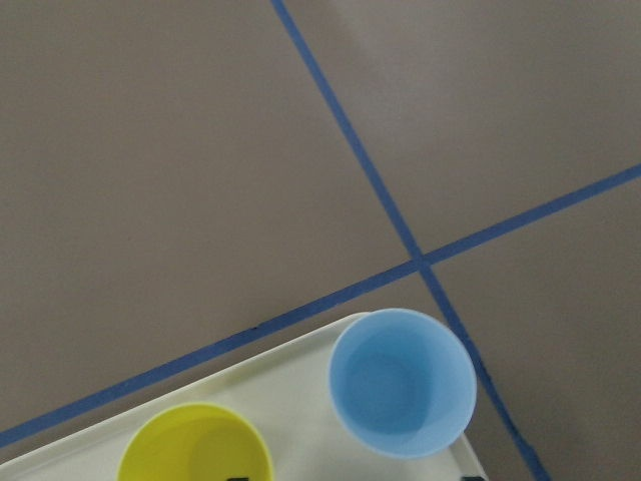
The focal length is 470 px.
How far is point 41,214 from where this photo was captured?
0.361m

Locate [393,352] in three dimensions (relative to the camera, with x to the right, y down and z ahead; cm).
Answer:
(4.7, 7.1, 30.3)

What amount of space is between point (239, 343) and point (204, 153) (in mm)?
158

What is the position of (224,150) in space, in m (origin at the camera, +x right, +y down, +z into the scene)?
(-0.079, -0.076, 0.382)

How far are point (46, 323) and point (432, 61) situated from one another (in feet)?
1.241

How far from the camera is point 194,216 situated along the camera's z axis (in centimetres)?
36.2

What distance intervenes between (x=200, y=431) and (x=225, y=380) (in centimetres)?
3.5

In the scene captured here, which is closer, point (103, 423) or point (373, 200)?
point (103, 423)

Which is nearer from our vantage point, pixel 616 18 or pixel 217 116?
pixel 217 116

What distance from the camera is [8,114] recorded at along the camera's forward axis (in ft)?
1.287

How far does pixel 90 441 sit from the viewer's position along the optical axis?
0.302 metres

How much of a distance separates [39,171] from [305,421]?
0.286m

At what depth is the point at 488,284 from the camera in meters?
0.345

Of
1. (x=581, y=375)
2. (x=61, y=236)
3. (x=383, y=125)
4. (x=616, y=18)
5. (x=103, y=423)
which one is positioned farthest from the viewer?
(x=616, y=18)

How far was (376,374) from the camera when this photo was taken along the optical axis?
0.310m

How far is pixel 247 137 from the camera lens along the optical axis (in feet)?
1.269

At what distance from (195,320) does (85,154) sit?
0.557ft

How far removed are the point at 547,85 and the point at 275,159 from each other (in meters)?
0.248

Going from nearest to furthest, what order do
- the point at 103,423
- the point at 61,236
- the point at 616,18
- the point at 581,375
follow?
the point at 103,423 < the point at 581,375 < the point at 61,236 < the point at 616,18

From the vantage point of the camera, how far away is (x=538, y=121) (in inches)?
15.59

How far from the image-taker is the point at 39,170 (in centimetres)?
37.4

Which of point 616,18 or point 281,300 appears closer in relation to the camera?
point 281,300

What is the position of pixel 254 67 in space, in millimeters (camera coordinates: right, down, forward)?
(-58, -155, 412)
